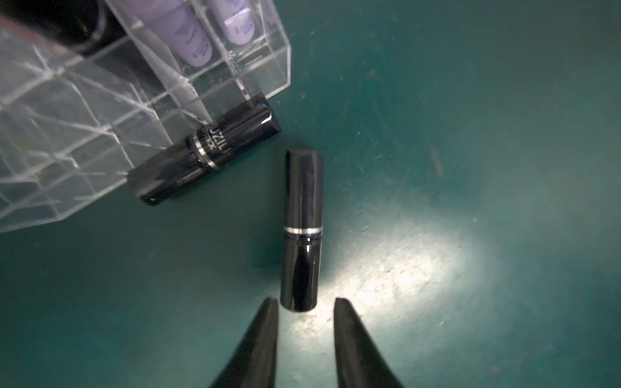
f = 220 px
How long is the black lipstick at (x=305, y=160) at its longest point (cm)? 7.5 centimetres
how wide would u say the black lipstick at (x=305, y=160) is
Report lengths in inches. 0.7 inches
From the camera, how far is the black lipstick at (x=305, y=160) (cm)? 10.4 centimetres
